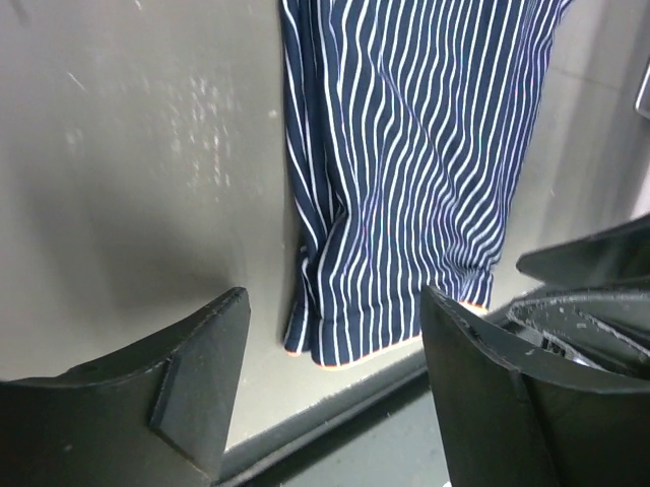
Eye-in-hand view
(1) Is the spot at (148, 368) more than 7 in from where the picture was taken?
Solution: No.
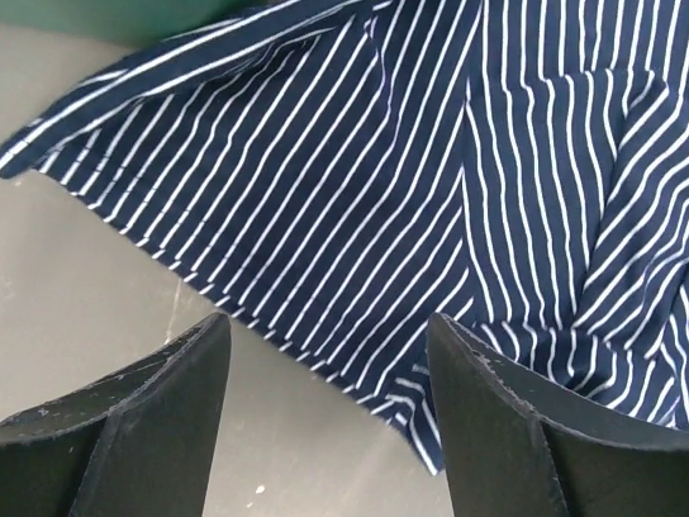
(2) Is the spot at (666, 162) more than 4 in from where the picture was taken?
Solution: Yes.
